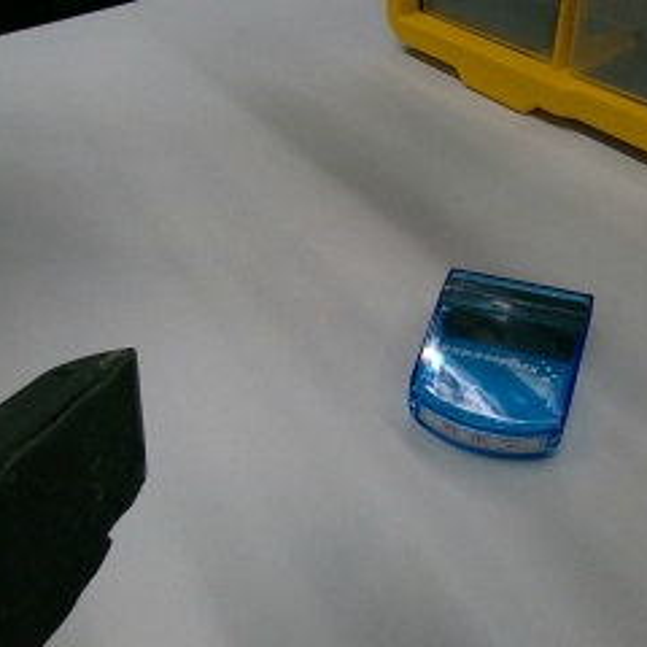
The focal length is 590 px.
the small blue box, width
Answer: I'd say 47 mm.
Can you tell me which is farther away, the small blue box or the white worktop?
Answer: The white worktop is more distant.
